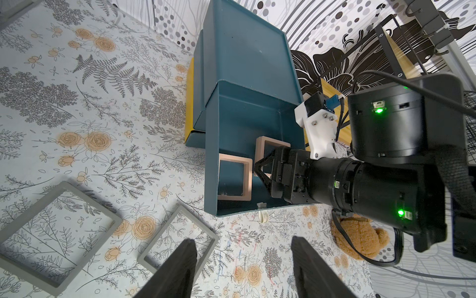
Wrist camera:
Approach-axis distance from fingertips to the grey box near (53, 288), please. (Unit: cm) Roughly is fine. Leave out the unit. 7
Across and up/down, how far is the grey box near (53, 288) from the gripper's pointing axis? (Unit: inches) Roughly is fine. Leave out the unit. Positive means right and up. -11, -7
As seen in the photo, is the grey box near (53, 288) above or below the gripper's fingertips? below
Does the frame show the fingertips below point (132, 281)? no
